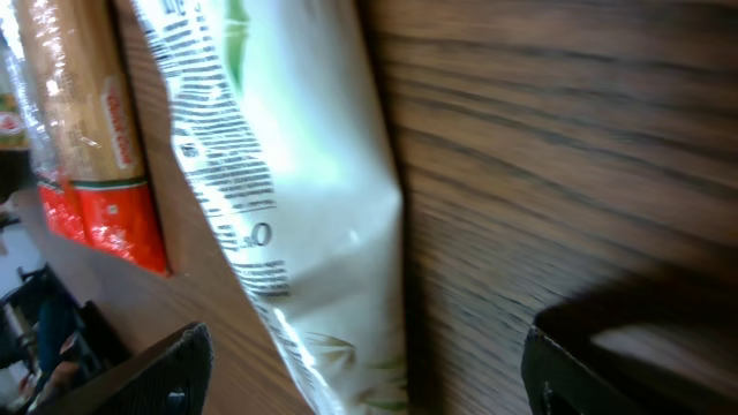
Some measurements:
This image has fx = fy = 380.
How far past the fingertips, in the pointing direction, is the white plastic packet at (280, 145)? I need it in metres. about 0.015m
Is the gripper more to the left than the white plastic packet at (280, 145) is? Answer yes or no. no
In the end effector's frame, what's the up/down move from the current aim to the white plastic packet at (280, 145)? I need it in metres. up 0.047m
